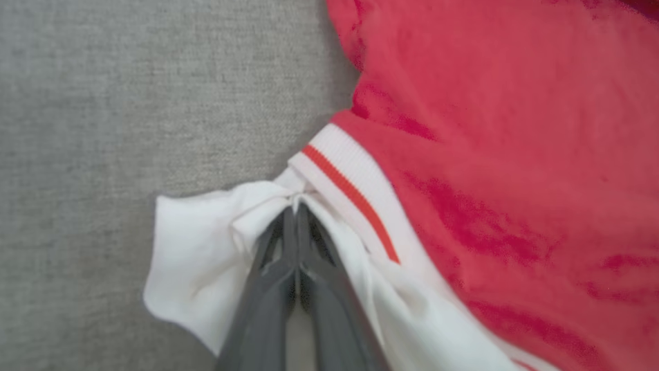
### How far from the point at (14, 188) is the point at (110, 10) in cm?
~6.9 centimetres

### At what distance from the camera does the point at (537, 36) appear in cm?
~16.5 centimetres

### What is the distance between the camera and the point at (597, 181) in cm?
~15.5 centimetres

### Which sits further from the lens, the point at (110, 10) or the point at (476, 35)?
the point at (476, 35)

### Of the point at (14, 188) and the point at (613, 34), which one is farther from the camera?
the point at (613, 34)

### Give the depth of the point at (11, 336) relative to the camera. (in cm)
~8.0 centimetres

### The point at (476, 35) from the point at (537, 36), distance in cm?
~3.7 centimetres

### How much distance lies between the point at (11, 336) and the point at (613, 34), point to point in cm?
~27.7 centimetres

